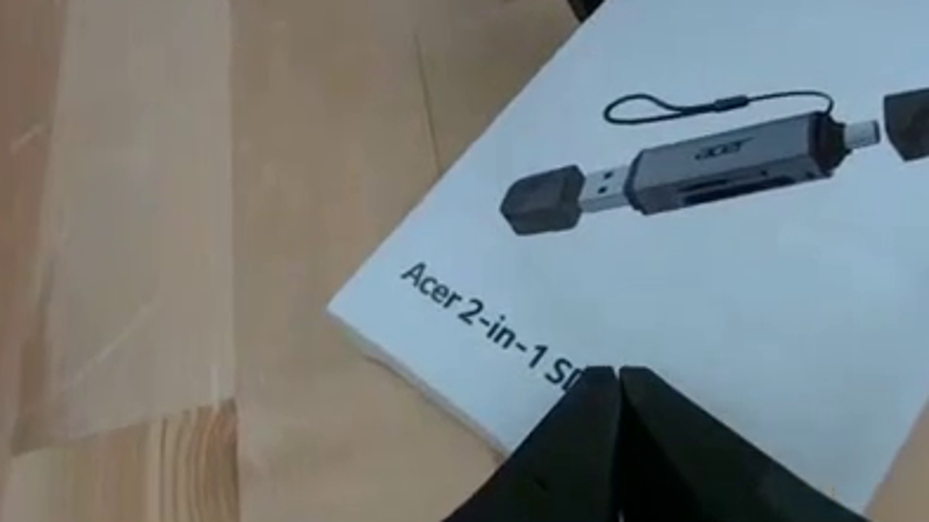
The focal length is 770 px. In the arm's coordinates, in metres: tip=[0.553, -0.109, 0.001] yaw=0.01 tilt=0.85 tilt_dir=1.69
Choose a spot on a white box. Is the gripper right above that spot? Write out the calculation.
White box: pixel (790, 296)
Going straight down, the gripper lands at: (629, 422)
Error right in the image ≈ 0.027 m
Error up in the image ≈ 0.020 m
Image right, in the arm's axes = (cos(yaw), sin(yaw)) = (cos(0.01), sin(0.01)) = (1.000, 0.010)
Image up, in the arm's axes = (-sin(yaw), cos(yaw)) = (-0.010, 1.000)
Move = error right * image right + error up * image up = 0.027 * (1.000, 0.010) + 0.020 * (-0.010, 1.000) = (0.027, 0.020) m
Goal = tip + move = (0.553, -0.109) + (0.027, 0.020) = (0.580, -0.089) m
Distance to move = sqrt(0.027^2 + 0.020^2) = 0.034 m
Lined up (within 0.02 m)? 0.034 >= 0.02, so no
